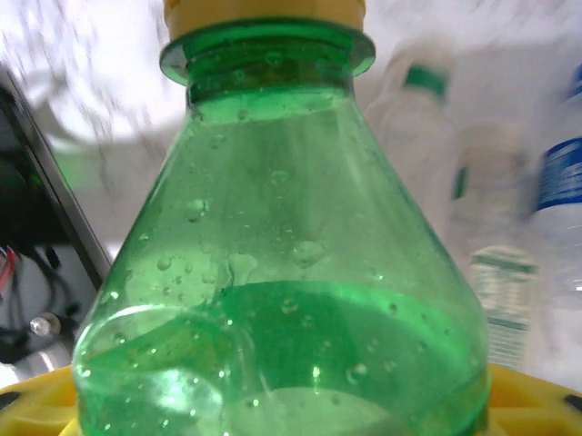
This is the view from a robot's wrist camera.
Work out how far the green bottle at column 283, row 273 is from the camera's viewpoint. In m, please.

0.061 meters

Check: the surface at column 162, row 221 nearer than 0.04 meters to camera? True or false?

False

